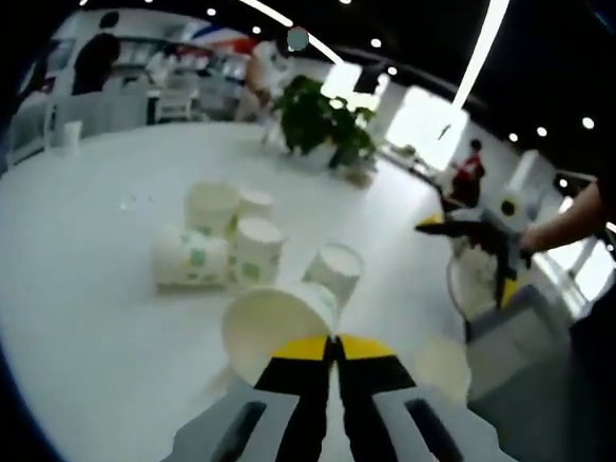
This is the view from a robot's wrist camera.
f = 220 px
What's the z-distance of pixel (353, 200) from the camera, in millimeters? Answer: Depth: 654 mm.
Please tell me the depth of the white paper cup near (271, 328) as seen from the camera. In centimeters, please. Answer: About 11.6 cm.
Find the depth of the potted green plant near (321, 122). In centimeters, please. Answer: Roughly 63.7 cm.
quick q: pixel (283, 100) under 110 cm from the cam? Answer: Yes.
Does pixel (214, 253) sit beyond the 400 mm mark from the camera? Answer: No.
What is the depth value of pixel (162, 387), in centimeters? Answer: About 13.0 cm.
